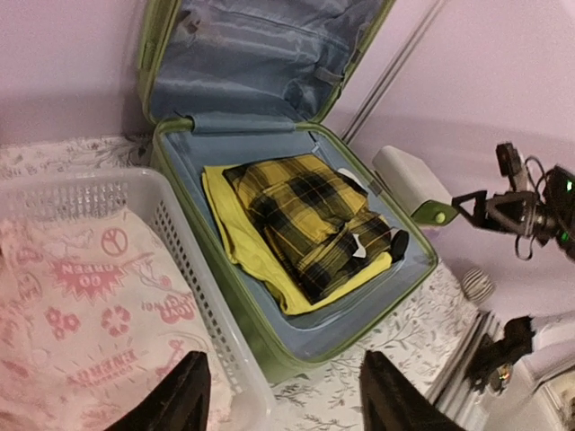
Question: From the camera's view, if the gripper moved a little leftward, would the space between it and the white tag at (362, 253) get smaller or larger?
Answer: larger

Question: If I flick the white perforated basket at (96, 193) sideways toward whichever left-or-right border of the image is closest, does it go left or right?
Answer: left

